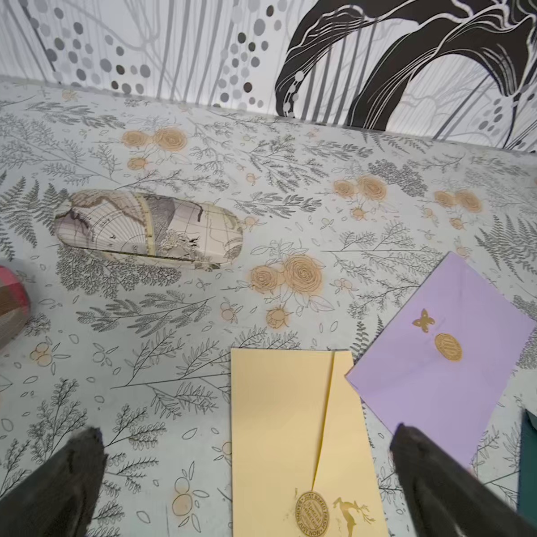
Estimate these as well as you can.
Seen from the hand camera, aiming at the long cream envelope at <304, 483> calls for a shift down.
The separation between the fingertips and the round gold seal at <310, 509> measures 0.16 metres.
Moving straight along its axis, the tool tip reaches the level of the long cream envelope after 0.07 metres.
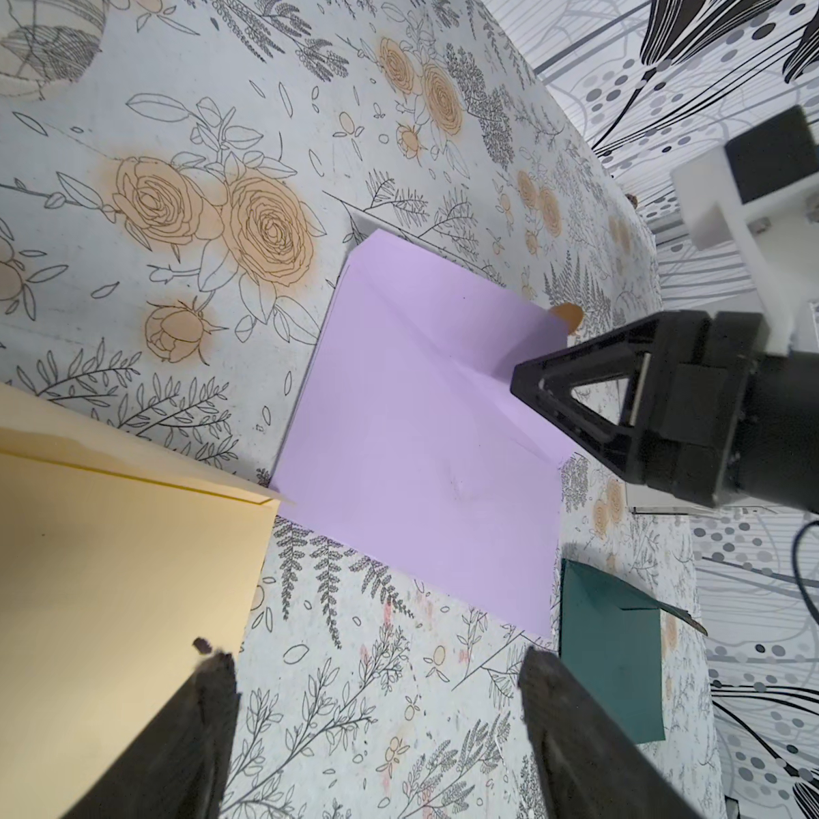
The separation between the fingertips and the green envelope measures 0.34 metres.
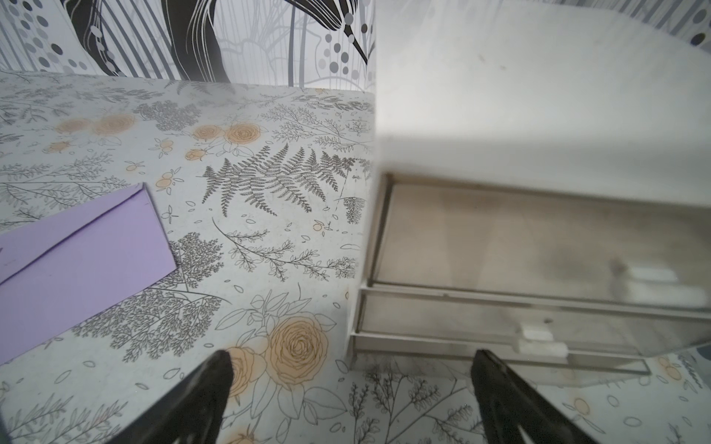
The separation between the fingertips and the paper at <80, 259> measures 0.23 metres.
